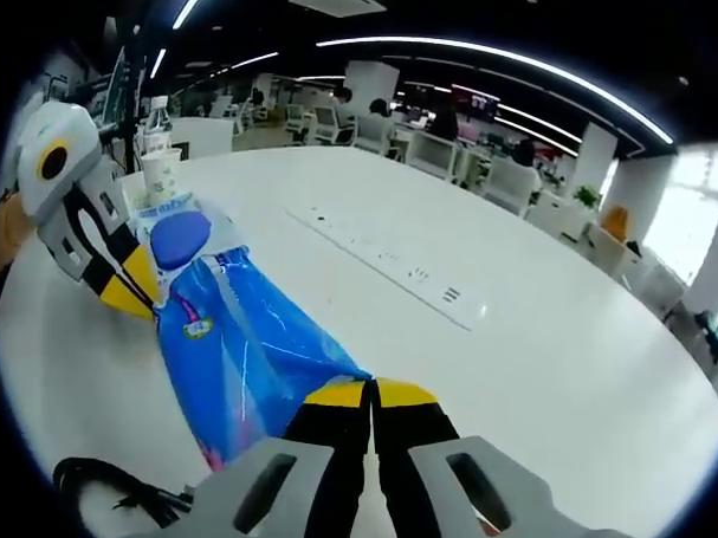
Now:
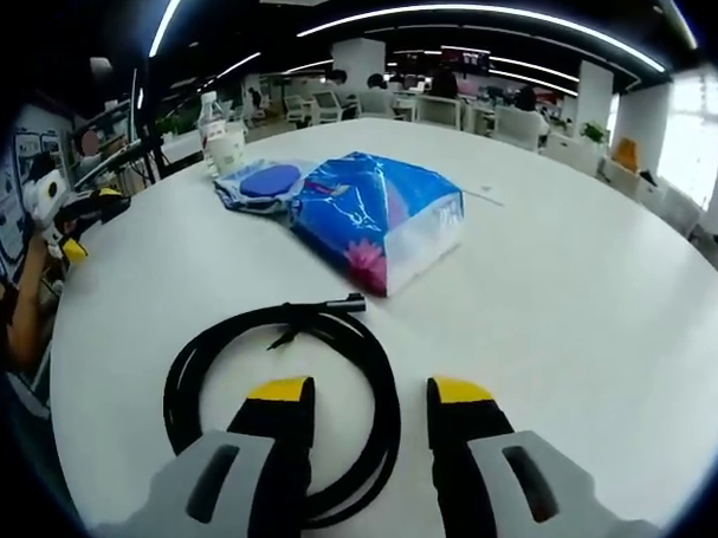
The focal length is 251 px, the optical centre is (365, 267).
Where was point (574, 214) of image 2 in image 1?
[560, 331]
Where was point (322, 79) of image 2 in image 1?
[330, 94]
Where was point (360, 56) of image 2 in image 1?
[372, 78]
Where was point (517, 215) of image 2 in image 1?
[485, 347]
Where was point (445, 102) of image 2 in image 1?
[442, 143]
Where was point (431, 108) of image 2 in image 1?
[426, 146]
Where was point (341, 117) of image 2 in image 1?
[336, 137]
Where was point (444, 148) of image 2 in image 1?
[421, 207]
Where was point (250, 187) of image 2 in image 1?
[159, 237]
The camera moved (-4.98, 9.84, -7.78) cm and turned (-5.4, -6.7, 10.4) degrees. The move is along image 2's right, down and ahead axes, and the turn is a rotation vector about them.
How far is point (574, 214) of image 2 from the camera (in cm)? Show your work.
In image 1: (560, 331)
Lens distortion: too large to triangulate
Estimated depth: about 29.6 cm
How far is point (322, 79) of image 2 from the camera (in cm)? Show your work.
In image 1: (330, 94)
Lens distortion: too large to triangulate
Estimated depth: about 397.5 cm
